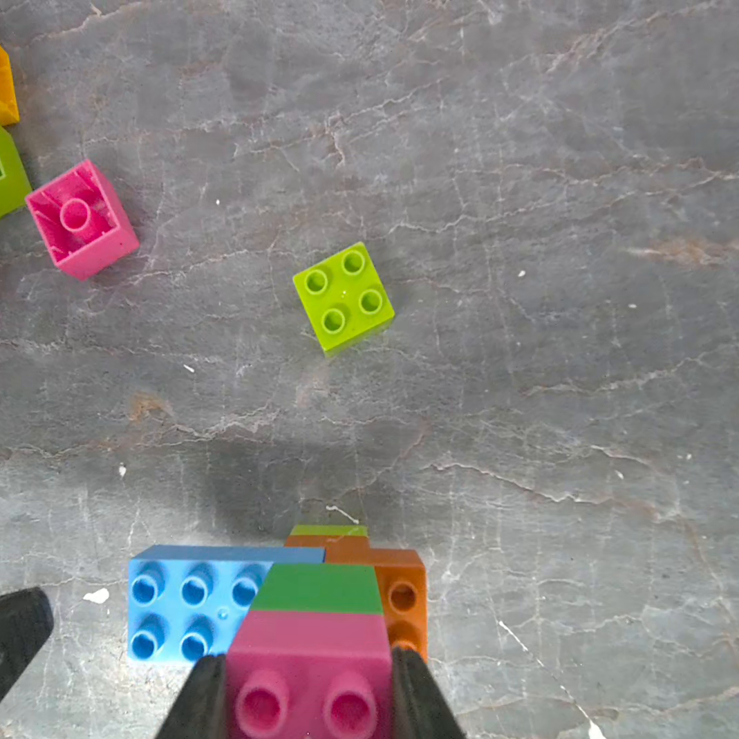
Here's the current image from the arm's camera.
How far are the fingers' ends from the pink brick at pixel x=306, y=726? I estimate 0.5 inches.
